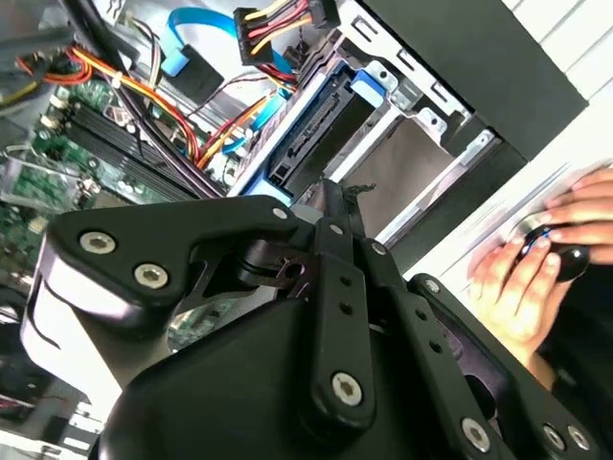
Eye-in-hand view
which one is more distant the point at column 338, row 256 or the point at column 598, row 254
(A) the point at column 338, row 256 (B) the point at column 598, row 254
B
Need depth of the point at column 503, row 351 from the camera.
(A) 863 mm (B) 207 mm (C) 423 mm (D) 101 mm
D
Looking at this photo, what's the depth of the point at column 357, row 240?
(A) 458 mm (B) 129 mm (C) 68 mm (D) 243 mm
B
the depth at the point at column 14, row 413?
(A) 300 mm (B) 428 mm
A
What distance is the point at column 26, row 118 from the camera at?
(A) 159 mm (B) 330 mm
B
Guess how far the point at column 540, row 248 is from the lens.
(A) 200 mm (B) 719 mm (C) 379 mm
C
Please give distance of the point at column 598, row 254 from the point at column 503, row 351.
(A) 79 mm (B) 168 mm (C) 358 mm
C
Checking: how far is the point at column 338, row 256 from the point at column 540, row 248?
(A) 680 mm (B) 187 mm (C) 98 mm (D) 356 mm
D
